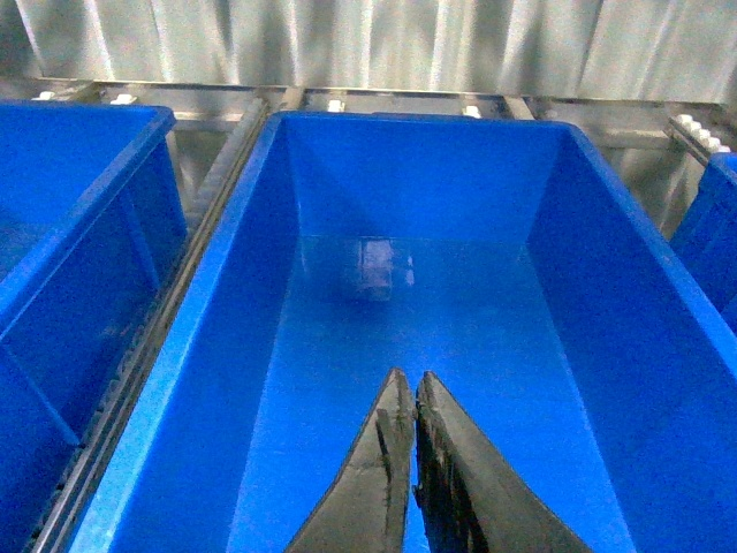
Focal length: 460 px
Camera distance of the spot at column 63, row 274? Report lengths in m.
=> Around 0.364 m
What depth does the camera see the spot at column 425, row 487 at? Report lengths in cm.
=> Around 8.6 cm
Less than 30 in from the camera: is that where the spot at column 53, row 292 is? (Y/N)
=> Y
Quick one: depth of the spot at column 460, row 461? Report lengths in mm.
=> Around 71 mm
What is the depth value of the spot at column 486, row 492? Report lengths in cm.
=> Around 6.6 cm
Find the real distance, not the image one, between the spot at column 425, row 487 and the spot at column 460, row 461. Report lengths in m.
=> Around 0.019 m
